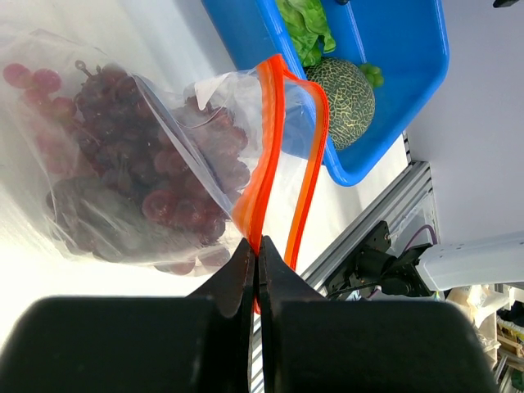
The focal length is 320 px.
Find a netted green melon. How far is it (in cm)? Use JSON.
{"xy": [346, 86], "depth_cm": 36.3}
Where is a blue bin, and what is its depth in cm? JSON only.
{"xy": [399, 36], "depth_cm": 48.9}
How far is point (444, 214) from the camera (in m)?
0.81
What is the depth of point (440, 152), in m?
0.72
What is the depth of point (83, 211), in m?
0.27
